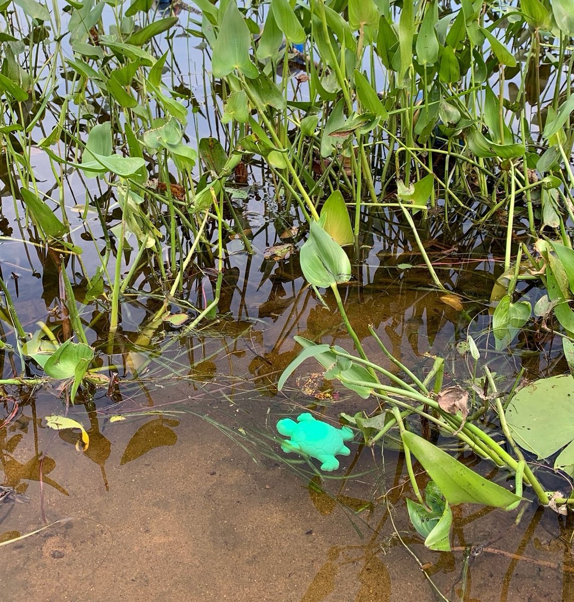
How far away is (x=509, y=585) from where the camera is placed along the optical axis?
33.1 inches

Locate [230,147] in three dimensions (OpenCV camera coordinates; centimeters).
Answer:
(-18, -50, 190)

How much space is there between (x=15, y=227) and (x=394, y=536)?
60.9 inches

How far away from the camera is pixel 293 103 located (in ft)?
5.31

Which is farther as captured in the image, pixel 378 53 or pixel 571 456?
pixel 378 53

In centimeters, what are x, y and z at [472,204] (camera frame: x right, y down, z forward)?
(62, -32, 194)

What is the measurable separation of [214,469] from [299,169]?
1.06 metres

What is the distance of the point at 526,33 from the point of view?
2.10 m

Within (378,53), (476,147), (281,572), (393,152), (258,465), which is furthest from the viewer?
(393,152)

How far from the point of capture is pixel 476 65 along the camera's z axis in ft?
5.63

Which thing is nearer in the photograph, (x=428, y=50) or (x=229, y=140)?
(x=428, y=50)

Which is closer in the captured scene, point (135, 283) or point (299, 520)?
point (299, 520)

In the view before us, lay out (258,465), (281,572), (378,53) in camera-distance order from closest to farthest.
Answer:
1. (281,572)
2. (258,465)
3. (378,53)

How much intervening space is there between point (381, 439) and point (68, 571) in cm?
56

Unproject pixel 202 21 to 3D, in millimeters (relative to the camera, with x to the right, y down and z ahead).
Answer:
(-265, -880, 1832)

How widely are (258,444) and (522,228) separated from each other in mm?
1184

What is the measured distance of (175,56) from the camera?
3.10m

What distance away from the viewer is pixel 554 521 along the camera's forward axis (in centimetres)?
92

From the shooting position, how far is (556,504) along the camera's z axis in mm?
880

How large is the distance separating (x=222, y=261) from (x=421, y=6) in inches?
40.2

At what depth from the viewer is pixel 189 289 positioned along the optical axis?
1.58 m

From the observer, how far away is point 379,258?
5.61 ft

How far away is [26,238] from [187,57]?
1.70m
